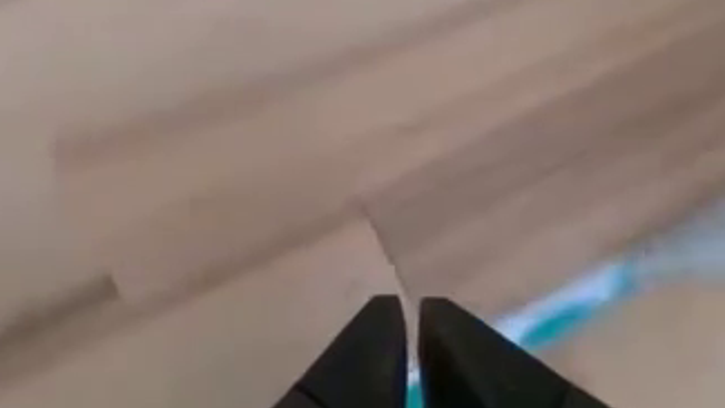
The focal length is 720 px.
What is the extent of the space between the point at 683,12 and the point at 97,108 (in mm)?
129

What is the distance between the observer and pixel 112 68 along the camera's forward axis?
5.47 inches

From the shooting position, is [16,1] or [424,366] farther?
[16,1]

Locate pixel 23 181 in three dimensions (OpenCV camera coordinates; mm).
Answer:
(-64, -4, 134)

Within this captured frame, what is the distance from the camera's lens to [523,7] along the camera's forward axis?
0.16m

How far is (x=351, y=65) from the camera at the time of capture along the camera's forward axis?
0.486ft

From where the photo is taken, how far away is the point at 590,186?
0.511ft

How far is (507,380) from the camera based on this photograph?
7.7 cm

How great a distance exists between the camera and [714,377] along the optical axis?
0.16 meters

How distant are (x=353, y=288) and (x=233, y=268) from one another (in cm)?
2.4

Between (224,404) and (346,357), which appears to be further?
(224,404)

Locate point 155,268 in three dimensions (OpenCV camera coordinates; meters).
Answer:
(-0.040, 0.012, 0.137)

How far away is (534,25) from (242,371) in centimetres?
9.5

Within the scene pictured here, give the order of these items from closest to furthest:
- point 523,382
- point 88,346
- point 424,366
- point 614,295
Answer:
point 523,382
point 424,366
point 88,346
point 614,295

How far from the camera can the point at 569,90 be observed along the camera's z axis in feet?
0.52

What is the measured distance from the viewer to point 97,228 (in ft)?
0.45

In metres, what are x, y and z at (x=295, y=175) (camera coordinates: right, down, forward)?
(-0.013, -0.006, 0.144)

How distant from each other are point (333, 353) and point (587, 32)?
4.23 inches

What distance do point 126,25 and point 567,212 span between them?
0.10 meters

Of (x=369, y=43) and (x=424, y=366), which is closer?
(x=424, y=366)

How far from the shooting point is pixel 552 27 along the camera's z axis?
158mm

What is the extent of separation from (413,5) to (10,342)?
4.06 inches

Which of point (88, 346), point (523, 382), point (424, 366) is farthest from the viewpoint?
point (88, 346)
